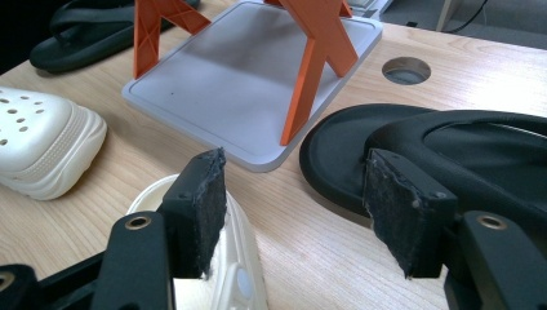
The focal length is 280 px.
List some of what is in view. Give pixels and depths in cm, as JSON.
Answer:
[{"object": "black sandals", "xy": [452, 149], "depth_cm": 21.4}]

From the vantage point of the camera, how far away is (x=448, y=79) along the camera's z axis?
289 mm

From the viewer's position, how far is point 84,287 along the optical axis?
0.203 ft

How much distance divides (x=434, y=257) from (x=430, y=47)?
1.070 ft

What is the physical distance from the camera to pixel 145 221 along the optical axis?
6.8 centimetres

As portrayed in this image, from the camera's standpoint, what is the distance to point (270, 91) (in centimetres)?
30.6

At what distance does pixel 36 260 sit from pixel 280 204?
0.215 metres

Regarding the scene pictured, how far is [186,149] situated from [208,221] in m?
0.222

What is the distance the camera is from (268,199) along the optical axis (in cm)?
23.8

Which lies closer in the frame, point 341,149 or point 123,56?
point 341,149

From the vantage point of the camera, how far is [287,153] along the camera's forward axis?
25.7 cm

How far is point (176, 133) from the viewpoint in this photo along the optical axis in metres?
0.306

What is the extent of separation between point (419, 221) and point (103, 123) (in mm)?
328

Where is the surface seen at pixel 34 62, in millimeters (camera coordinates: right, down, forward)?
(-359, -138, 419)

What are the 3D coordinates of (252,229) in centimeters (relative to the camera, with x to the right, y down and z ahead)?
(-1.6, 5.8, 22.0)

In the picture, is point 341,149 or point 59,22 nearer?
point 341,149

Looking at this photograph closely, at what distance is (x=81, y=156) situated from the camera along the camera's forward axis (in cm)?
27.1

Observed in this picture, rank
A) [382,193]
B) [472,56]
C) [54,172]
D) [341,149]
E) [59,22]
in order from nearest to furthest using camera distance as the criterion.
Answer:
[382,193]
[341,149]
[54,172]
[472,56]
[59,22]
